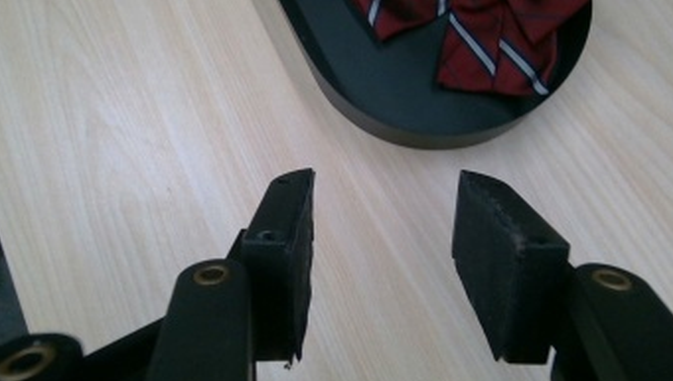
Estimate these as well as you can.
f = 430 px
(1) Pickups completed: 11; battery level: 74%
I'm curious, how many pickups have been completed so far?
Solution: 11 pickups
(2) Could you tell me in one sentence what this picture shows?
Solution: An open black gripper is held over a light wood-grain surface, with a dark rounded tray holding dark red striped fabric just beyond it.
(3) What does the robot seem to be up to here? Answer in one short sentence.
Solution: The open gripper seems to be reaching toward a dark tray, perhaps to handle the striped cloth item in it.
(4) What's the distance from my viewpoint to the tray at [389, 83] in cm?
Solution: 24.0cm.
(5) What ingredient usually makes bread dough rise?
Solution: Yeast
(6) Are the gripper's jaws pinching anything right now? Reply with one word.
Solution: No
